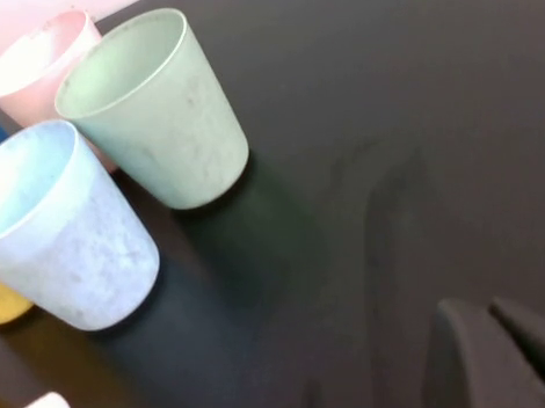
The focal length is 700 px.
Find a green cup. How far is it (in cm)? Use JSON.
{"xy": [164, 104], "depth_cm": 29.2}
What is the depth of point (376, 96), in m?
0.32
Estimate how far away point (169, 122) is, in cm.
29.7
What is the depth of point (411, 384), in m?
0.22
